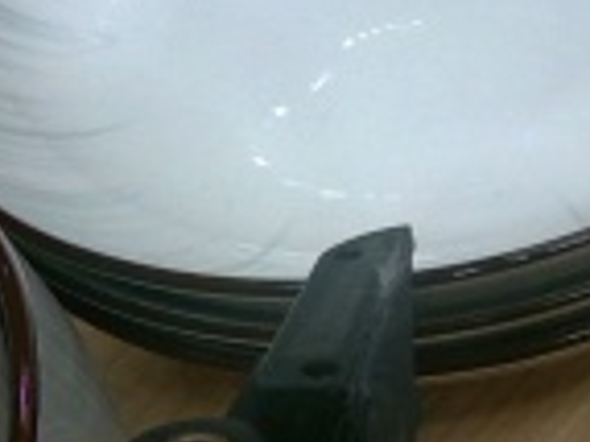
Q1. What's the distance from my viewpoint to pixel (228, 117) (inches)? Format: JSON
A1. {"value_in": 7.3}

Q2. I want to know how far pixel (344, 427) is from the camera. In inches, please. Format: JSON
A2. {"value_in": 2.7}

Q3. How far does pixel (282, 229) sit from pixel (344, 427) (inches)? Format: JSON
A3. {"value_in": 3.7}

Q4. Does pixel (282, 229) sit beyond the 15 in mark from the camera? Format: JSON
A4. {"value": false}

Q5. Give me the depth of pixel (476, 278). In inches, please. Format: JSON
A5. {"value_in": 4.1}

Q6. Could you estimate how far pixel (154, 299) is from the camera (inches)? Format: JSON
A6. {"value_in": 4.5}

